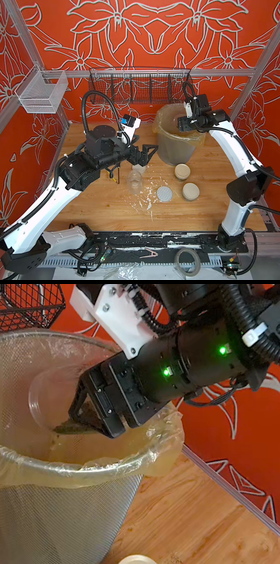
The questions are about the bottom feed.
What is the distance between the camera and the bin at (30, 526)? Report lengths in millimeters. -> 391 millimeters
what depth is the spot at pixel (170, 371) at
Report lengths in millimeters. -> 310 millimeters
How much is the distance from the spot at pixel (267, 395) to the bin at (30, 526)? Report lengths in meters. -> 0.566 meters
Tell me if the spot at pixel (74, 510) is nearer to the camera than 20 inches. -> yep
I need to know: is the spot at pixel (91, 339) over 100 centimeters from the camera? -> nope
